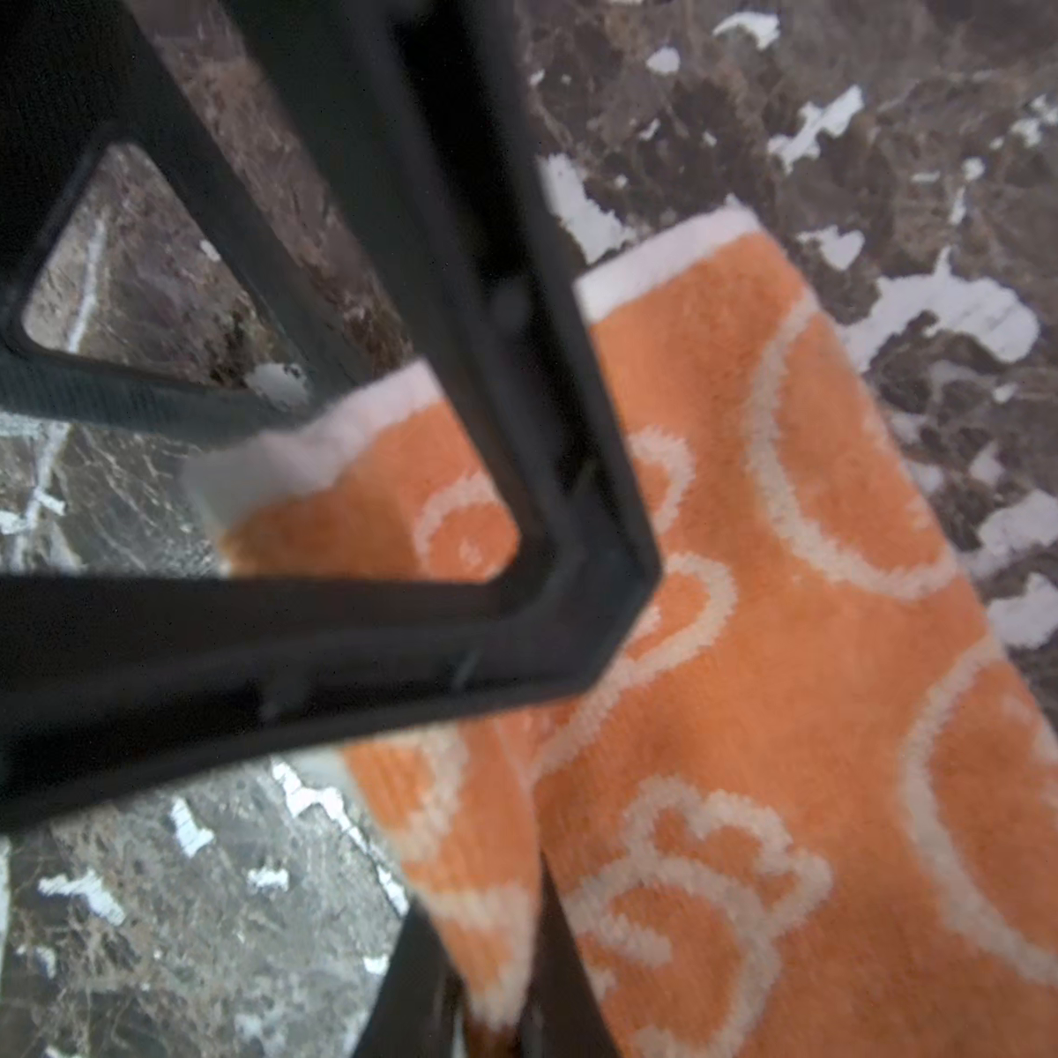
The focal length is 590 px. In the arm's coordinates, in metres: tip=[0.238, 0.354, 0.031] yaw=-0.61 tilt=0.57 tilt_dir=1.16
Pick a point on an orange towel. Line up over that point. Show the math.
Orange towel: at (805, 809)
Spot straight below the gripper: (474, 868)
Error right in the image ≈ 0.052 m
Error up in the image ≈ 0.008 m
Image right, in the arm's axes = (cos(yaw), sin(yaw)) = (cos(-0.61), sin(-0.61)) = (0.820, -0.573)
Image up, in the arm's axes = (-sin(yaw), cos(yaw)) = (0.573, 0.820)
Move = error right × image right + error up × image up = 0.052 × (0.820, -0.573) + 0.008 × (0.573, 0.820) = (0.047, -0.023) m
Target = tip + move = (0.238, 0.354) + (0.047, -0.023) = (0.285, 0.331) m
Length of the move = √(0.047² + (-0.023)²) = 0.052 m
Lined up before moving (within 0.02 m)? 0.052 ≥ 0.02, so no
